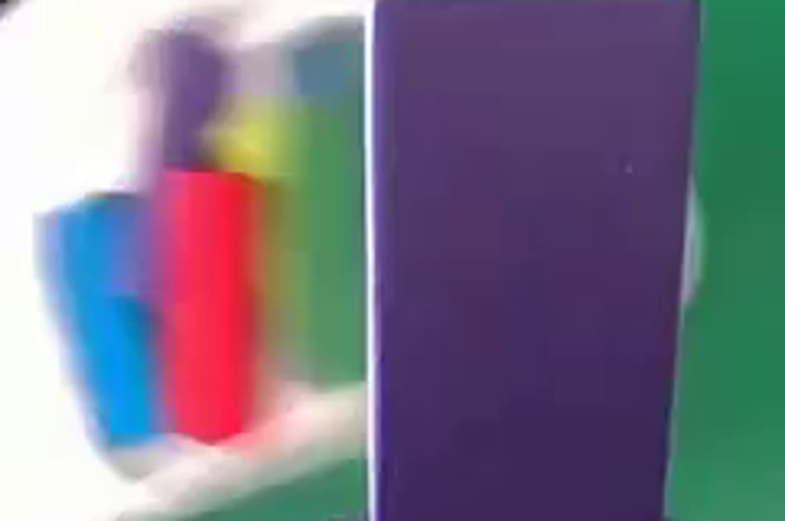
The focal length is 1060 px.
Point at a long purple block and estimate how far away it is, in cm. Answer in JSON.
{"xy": [535, 340], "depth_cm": 8.6}
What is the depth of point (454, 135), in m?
0.08
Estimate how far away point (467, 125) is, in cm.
8.2
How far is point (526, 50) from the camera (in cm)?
8.0
